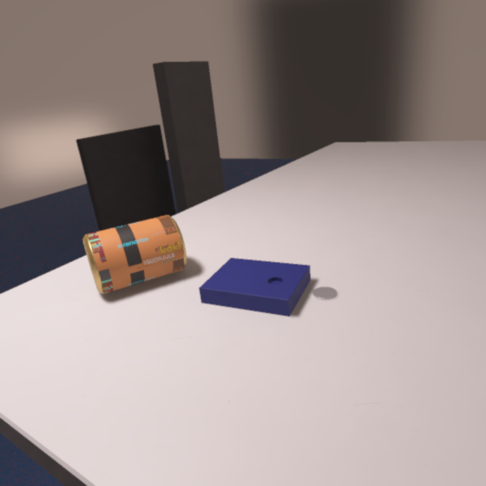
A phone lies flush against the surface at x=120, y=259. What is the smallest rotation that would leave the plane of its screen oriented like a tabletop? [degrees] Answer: 73 deg
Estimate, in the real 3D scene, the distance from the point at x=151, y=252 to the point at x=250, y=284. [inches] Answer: 5.0 inches
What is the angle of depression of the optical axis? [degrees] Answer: 22 deg
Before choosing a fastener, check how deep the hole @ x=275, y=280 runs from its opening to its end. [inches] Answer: 0.2 inches
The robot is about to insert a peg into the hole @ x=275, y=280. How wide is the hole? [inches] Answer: 0.7 inches
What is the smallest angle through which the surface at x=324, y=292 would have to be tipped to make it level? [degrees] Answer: 0 deg
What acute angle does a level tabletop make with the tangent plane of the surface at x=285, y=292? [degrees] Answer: 0 deg
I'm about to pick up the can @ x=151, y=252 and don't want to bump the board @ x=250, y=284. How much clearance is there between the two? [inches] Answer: 1.9 inches
